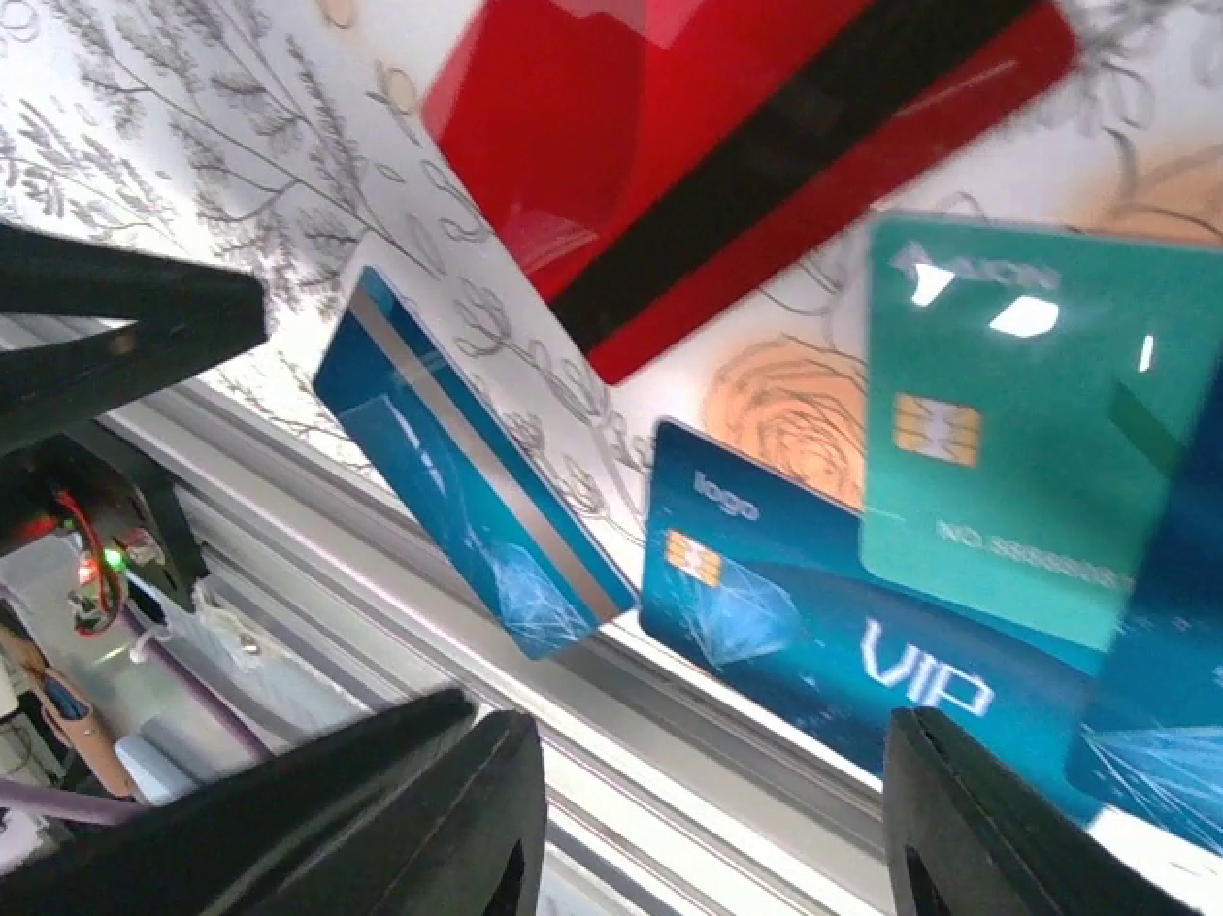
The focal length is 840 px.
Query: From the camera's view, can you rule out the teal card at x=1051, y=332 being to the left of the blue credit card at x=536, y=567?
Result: yes
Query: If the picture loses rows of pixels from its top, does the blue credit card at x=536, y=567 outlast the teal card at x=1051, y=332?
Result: yes
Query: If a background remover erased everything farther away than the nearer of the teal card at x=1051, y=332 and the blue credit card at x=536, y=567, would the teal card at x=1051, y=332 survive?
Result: yes
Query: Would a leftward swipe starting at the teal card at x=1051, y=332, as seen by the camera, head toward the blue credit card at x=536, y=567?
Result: yes
